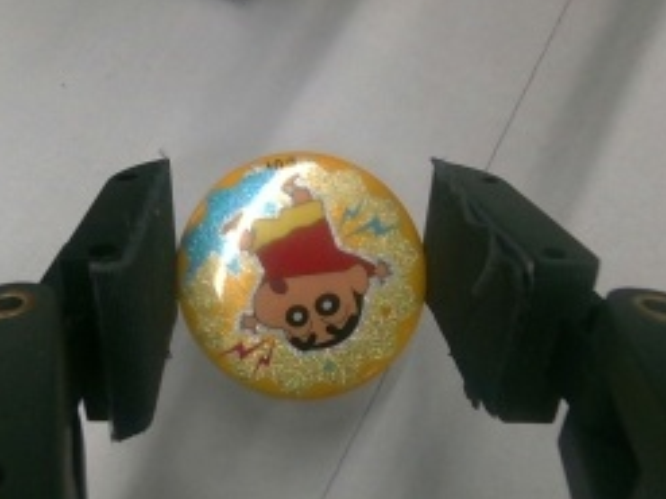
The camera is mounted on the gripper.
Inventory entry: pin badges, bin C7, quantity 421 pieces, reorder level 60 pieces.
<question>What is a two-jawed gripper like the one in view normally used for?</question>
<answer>Grasping and holding objects</answer>
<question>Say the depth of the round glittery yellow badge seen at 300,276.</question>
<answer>The round glittery yellow badge seen at 300,276 appears at a camera distance of 0.093 m.</answer>
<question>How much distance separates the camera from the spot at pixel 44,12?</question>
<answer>The depth of the spot at pixel 44,12 is 0.143 m.</answer>
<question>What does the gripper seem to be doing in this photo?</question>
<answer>It seems to be gripping a round, shiny object between its two jaws.</answer>
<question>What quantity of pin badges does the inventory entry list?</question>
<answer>The entry lists 421 pieces.</answer>
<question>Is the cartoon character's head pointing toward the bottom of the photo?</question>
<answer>Yes, the character appears upside down with its head toward the bottom.</answer>
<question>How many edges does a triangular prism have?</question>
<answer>Nine edges</answer>
